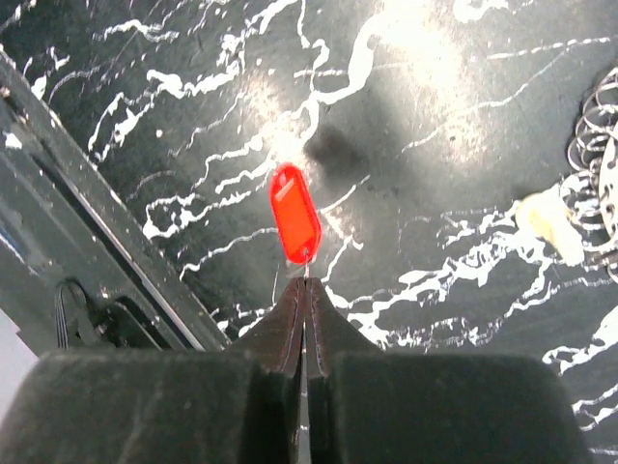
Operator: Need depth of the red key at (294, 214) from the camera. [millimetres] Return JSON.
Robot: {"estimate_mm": 159}
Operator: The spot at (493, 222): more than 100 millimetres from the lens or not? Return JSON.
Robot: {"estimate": true}
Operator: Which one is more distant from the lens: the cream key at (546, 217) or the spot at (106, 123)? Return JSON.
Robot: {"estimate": "spot at (106, 123)"}
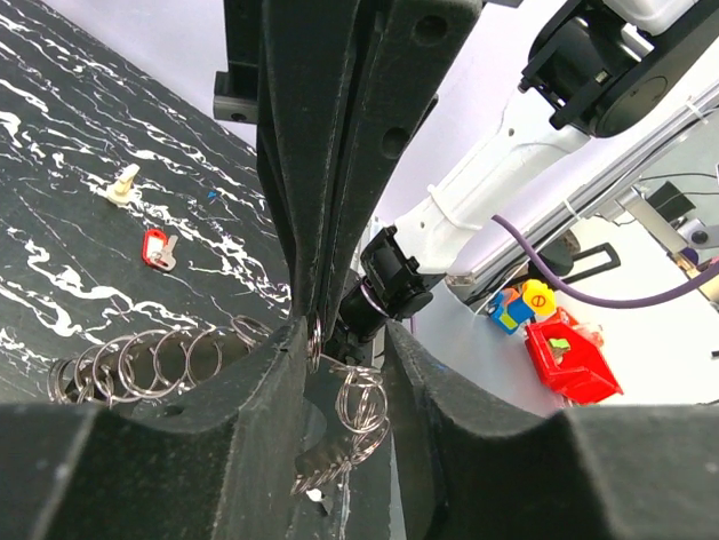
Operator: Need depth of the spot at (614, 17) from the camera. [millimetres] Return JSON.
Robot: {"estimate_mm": 342}
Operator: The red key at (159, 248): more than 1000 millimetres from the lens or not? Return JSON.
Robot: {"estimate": false}
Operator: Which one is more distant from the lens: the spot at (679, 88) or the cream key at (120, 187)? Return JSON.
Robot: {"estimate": "spot at (679, 88)"}
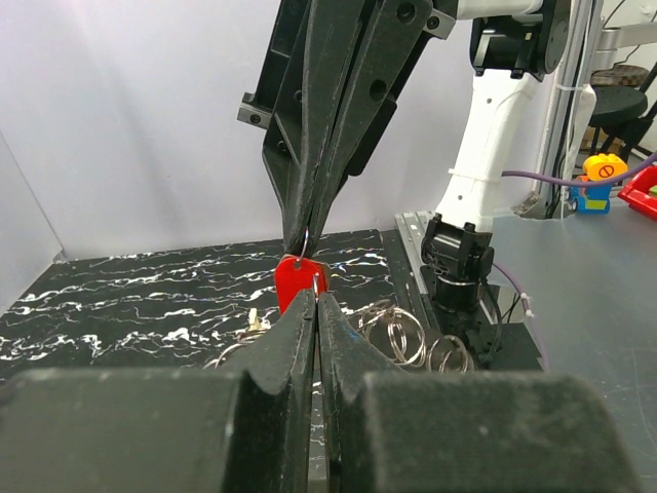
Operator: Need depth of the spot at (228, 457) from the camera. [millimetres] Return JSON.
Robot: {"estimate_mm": 30}
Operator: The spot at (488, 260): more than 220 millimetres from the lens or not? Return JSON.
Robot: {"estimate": true}
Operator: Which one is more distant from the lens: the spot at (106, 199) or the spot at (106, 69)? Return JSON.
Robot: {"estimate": "spot at (106, 199)"}
